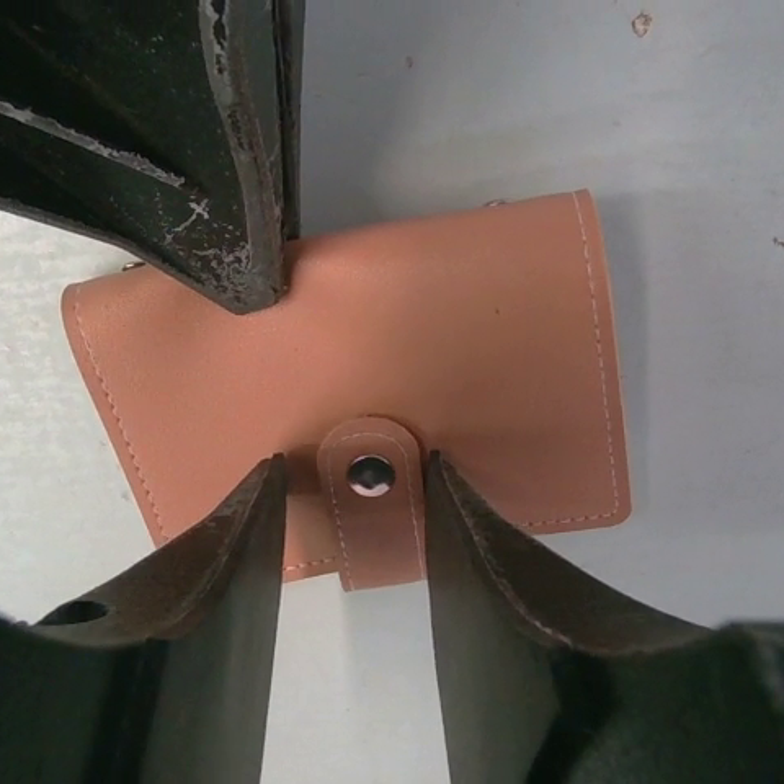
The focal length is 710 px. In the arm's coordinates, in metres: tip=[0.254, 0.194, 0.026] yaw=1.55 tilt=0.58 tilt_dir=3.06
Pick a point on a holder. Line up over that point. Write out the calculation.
Holder: at (399, 343)
Where the gripper would land: (354, 472)
Offset right in the picture ≈ 0.008 m
Offset up in the picture ≈ 0.029 m
Picture right, in the arm's axes = (cos(yaw), sin(yaw)) = (cos(1.55), sin(1.55)) = (0.021, 1.000)
Picture up, in the arm's axes = (-sin(yaw), cos(yaw)) = (-1.000, 0.021)
Move = offset right × picture right + offset up × picture up = 0.008 × (0.021, 1.000) + 0.029 × (-1.000, 0.021) = (-0.029, 0.009) m
Goal = tip + move = (0.254, 0.194) + (-0.029, 0.009) = (0.225, 0.203) m
Distance to move = √((-0.029)² + 0.009²) = 0.030 m
Lined up already (within 0.02 m)? 0.030 ≥ 0.02, so no
